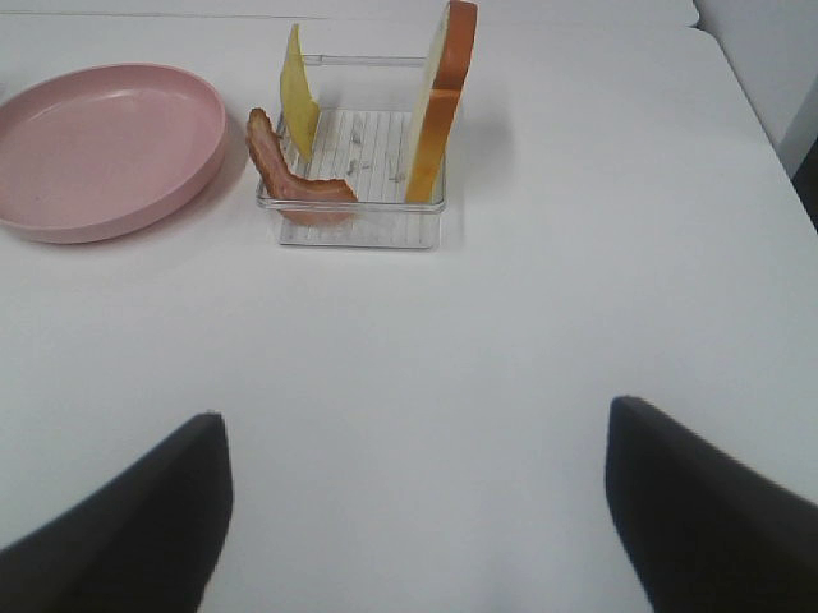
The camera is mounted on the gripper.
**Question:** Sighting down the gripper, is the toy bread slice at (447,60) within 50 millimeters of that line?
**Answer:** No.

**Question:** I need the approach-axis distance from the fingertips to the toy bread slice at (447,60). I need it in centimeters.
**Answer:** Approx. 33.2 centimeters.

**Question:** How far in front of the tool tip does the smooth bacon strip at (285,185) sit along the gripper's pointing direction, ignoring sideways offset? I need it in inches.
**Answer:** Around 13.6 inches forward.

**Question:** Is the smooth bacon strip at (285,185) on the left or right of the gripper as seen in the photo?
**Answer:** Left, no doubt.

